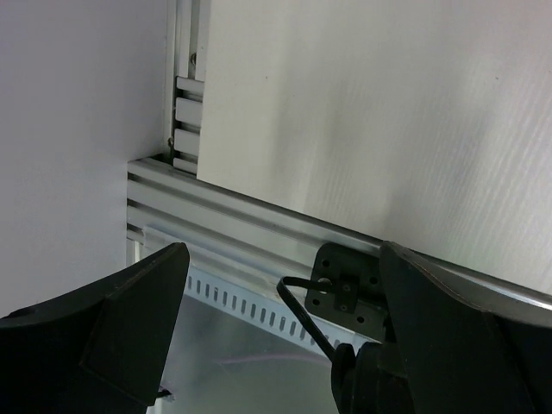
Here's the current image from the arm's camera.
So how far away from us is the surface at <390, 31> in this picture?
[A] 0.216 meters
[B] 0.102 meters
A
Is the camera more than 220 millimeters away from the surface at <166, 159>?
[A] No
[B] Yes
B
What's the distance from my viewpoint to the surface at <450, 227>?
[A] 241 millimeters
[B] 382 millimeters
A
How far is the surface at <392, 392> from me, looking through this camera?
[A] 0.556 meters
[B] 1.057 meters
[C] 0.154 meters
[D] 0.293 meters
C
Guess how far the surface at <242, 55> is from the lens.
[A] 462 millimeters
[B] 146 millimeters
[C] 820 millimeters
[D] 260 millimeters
D
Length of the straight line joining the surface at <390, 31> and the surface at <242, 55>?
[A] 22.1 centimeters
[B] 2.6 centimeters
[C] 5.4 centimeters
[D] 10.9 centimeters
D
